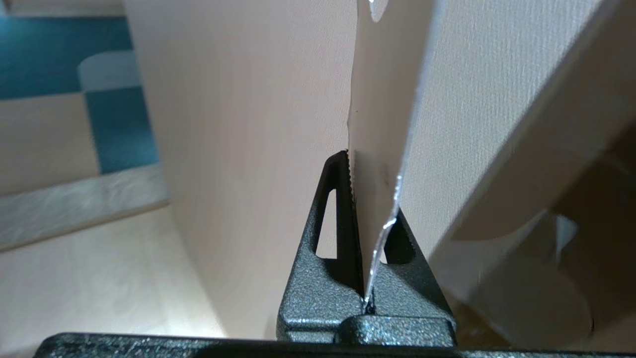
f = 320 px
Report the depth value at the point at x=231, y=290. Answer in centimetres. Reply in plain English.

The depth of the point at x=231, y=290 is 63.0 cm.

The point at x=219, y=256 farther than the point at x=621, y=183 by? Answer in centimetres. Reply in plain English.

Relative to the camera, the point at x=219, y=256 is deeper than the point at x=621, y=183 by 54.6 cm.

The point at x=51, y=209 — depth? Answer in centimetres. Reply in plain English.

The z-distance from the camera to the point at x=51, y=209 is 110.7 cm.

